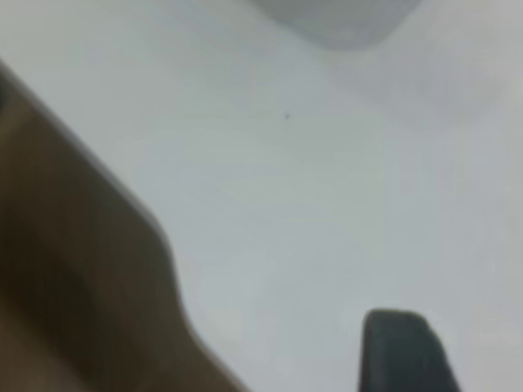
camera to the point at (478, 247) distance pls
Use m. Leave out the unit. 0.457
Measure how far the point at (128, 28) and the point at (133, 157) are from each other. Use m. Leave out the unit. 0.071
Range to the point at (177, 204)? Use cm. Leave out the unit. 44.1
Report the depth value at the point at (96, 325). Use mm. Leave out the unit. 1210
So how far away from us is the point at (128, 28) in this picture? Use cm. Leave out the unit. 46.5
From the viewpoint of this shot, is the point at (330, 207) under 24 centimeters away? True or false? false
